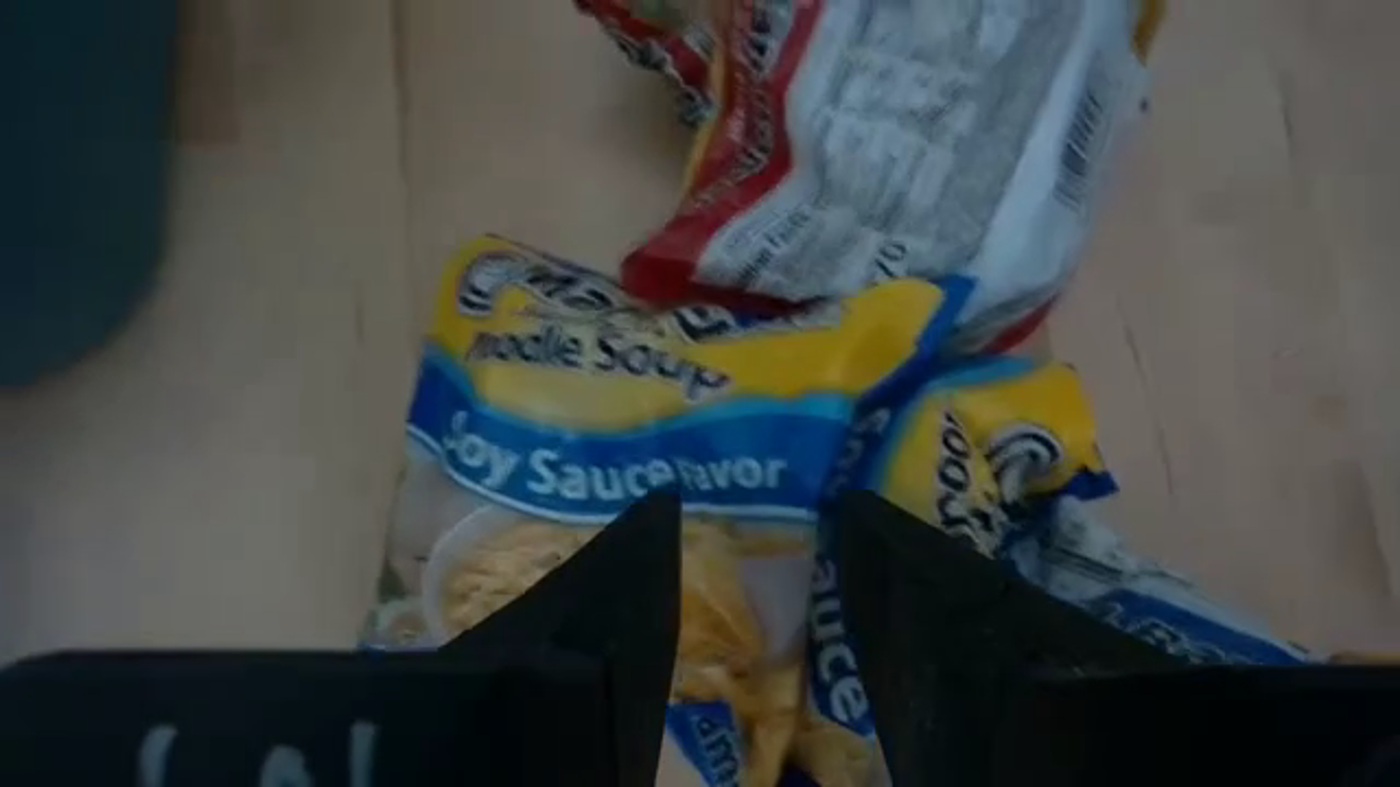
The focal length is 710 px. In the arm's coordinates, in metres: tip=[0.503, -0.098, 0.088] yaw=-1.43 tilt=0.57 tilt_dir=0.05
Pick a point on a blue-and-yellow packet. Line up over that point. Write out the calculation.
Blue-and-yellow packet: at (635, 447)
Spot straight below the gripper: (763, 525)
Error right in the image ≈ -0.022 m
Error up in the image ≈ 0.014 m
Image right, in the arm's axes = (cos(yaw), sin(yaw)) = (cos(-1.43), sin(-1.43)) = (0.140, -0.990)
Image up, in the arm's axes = (-sin(yaw), cos(yaw)) = (0.990, 0.140)
Move = error right × image right + error up × image up = -0.022 × (0.140, -0.990) + 0.014 × (0.990, 0.140) = (0.011, 0.024) m
New position = tip + move = (0.503, -0.098) + (0.011, 0.024) = (0.514, -0.074) m
Distance to move = √(0.011² + 0.024²) = 0.026 m
Lined up already (within 0.02 m)? 0.026 ≥ 0.02, so no
